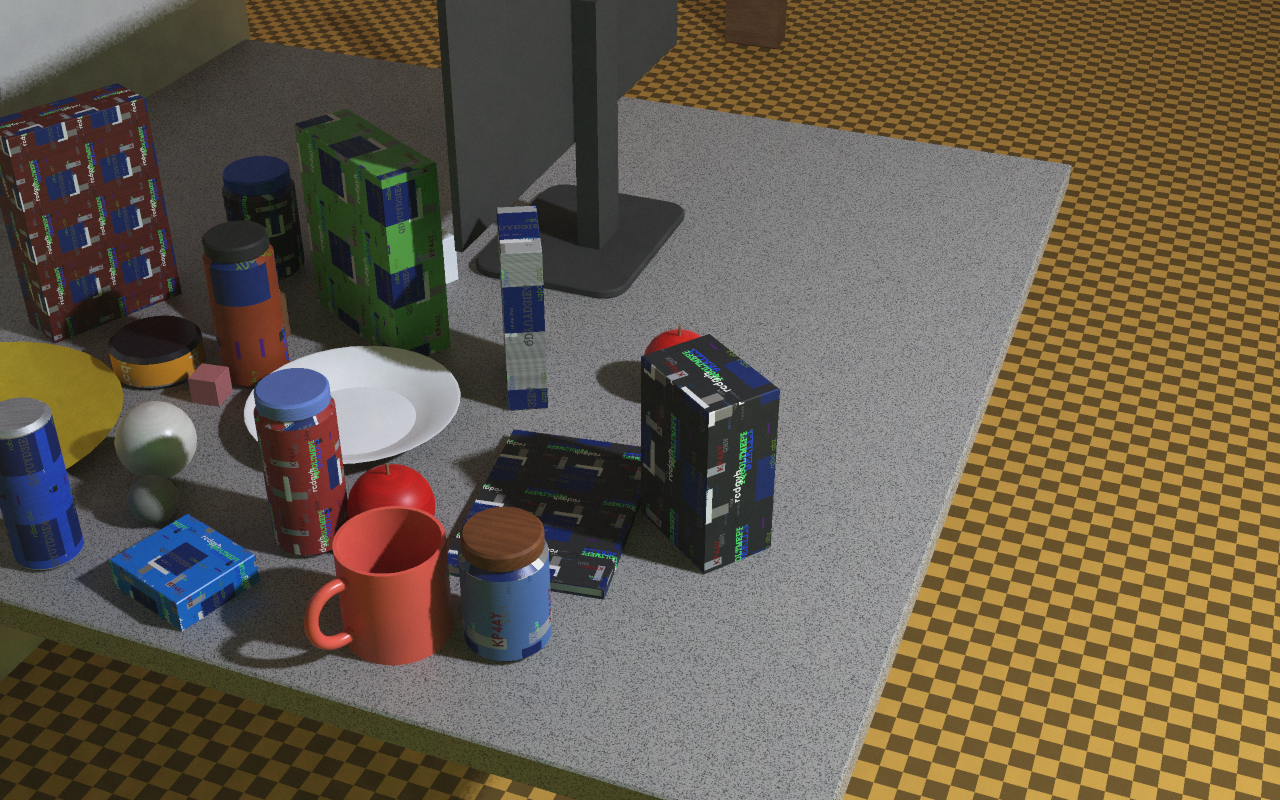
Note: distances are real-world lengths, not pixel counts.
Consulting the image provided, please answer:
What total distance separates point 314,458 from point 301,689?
177 millimetres

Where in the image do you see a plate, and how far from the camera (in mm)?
[380,398], 1418 mm

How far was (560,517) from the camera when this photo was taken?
1260 millimetres

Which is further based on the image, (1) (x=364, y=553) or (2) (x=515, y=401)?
(2) (x=515, y=401)

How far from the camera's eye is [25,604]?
1.186 meters

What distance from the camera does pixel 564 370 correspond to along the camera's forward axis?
1.466 m

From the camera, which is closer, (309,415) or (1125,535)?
(309,415)

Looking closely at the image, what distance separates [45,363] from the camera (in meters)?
1.455

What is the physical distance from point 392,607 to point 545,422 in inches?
13.08

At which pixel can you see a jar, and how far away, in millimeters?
[301, 459], 1176 millimeters

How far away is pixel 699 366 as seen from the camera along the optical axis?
118.5 cm

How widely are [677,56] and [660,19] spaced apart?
6.880 ft

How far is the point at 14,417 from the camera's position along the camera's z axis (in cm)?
116.0

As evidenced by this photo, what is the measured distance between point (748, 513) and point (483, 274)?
52.7 cm

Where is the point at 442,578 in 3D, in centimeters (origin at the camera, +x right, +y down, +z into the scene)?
(-14.3, 12.9, 111.9)

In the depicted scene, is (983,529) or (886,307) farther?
(983,529)

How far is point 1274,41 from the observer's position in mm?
3903

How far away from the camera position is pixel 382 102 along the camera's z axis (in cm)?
200.8

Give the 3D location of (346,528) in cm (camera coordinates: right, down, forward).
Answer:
(-21.5, 9.4, 113.2)
